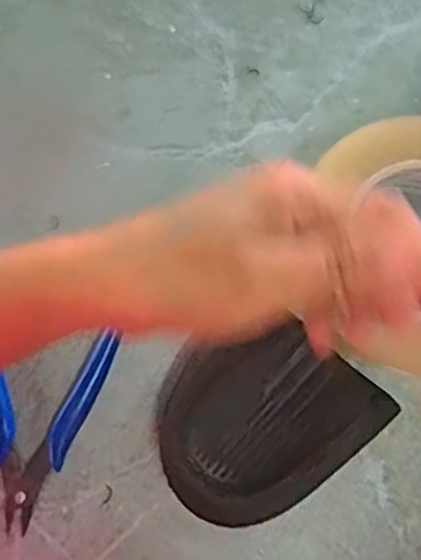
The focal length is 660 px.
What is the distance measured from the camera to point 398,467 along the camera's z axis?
1.221 feet

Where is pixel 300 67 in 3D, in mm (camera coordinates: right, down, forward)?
(57, -134, 399)

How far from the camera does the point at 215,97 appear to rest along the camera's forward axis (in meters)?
0.395

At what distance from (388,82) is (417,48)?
0.032 m

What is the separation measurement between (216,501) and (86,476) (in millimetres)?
72

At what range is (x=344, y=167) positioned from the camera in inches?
13.25

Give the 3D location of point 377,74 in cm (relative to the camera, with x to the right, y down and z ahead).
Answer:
(10.5, -13.0, 40.1)

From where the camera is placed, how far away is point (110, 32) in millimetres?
395

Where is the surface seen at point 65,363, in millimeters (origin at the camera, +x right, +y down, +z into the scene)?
(-81, 44, 378)

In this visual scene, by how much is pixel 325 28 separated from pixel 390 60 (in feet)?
0.150

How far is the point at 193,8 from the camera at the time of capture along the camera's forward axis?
15.74 inches

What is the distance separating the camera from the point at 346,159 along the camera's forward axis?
13.33 inches

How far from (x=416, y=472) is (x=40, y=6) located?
351mm

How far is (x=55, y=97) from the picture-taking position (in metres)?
0.391

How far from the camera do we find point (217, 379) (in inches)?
13.93

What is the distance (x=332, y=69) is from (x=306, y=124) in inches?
1.65

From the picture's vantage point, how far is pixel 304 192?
0.706 ft

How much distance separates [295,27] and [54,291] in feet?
0.867
